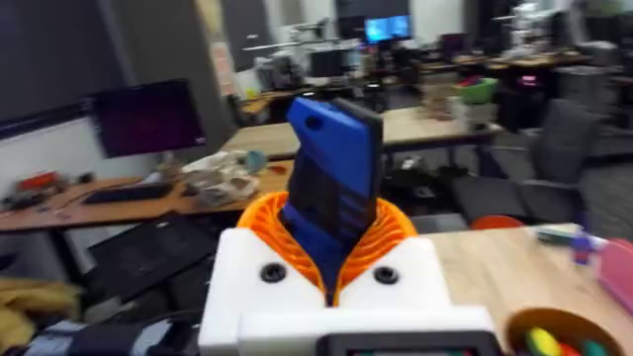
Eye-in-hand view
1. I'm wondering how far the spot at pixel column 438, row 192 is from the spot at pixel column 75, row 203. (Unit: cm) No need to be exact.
approx 204cm
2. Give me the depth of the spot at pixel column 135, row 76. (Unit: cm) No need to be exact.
The spot at pixel column 135, row 76 sits about 267cm away.
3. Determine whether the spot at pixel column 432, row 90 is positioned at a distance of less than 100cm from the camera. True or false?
False
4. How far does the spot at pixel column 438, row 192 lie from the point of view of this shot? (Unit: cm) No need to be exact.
236cm or so.
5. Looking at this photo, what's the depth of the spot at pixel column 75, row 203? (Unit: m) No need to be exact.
It's 1.72m away.
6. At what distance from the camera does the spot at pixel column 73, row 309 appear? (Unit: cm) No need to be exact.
Somewhere near 136cm.
